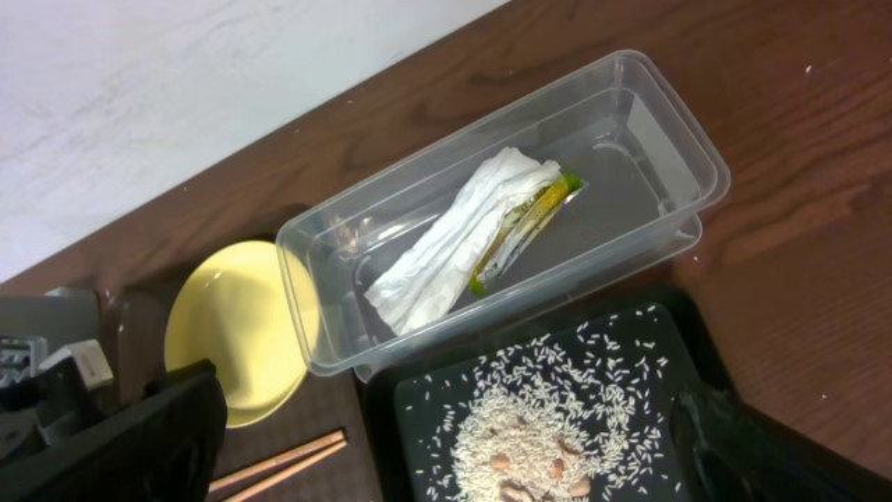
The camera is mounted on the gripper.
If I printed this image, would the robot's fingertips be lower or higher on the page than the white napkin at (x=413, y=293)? Lower.
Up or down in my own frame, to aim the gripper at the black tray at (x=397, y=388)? Down.
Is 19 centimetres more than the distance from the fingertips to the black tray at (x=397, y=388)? No.
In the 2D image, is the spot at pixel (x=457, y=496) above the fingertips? No.
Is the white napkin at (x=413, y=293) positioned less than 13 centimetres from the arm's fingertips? No.
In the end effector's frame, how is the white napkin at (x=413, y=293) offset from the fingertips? 2.8 centimetres left; 13.5 centimetres down; 28.4 centimetres forward.
